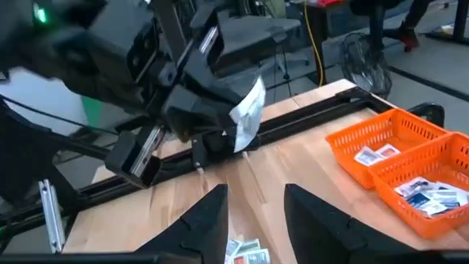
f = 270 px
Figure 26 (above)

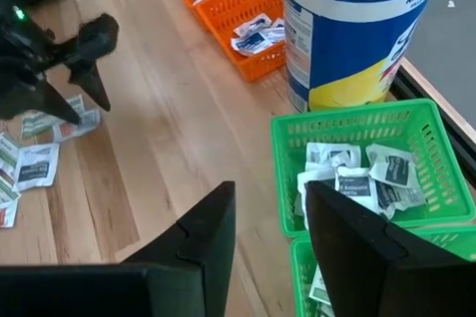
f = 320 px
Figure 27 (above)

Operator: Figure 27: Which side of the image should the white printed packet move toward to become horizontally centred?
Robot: right
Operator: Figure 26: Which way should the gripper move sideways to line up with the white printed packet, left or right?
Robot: right
